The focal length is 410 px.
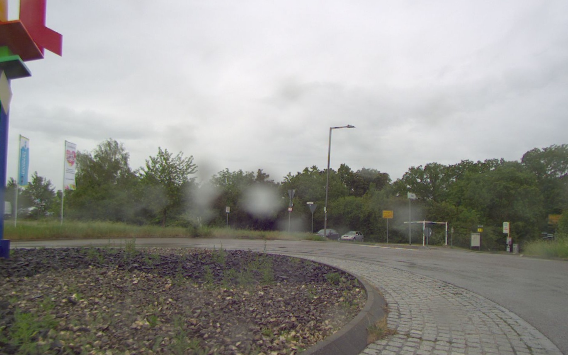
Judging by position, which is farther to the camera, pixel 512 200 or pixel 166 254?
pixel 512 200

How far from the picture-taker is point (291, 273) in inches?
313

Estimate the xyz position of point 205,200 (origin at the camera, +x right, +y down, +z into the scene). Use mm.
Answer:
(-11713, 3334, 59927)

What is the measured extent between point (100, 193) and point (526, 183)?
65.0 m

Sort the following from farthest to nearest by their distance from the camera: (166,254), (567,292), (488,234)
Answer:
(488,234), (166,254), (567,292)

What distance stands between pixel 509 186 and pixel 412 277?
6866cm

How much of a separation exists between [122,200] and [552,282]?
155 feet

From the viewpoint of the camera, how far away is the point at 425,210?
179 feet

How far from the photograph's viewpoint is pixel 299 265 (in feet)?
29.9

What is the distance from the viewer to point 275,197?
61487 millimetres

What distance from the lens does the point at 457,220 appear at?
52.1m

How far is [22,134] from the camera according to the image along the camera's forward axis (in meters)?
33.6

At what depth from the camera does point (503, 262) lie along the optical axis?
12366 mm

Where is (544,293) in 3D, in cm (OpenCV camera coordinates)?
(490, 211, 779)

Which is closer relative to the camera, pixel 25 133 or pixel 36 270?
pixel 36 270

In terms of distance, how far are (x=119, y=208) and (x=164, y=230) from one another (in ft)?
86.5

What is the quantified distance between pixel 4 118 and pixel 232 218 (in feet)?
185

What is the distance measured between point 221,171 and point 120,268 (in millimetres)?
70689

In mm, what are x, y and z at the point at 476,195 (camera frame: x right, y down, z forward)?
(31021, 2833, 67333)

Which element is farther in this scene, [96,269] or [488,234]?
[488,234]

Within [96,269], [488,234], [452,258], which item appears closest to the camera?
[96,269]

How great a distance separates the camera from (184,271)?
299 inches

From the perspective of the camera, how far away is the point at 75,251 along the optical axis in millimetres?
9641
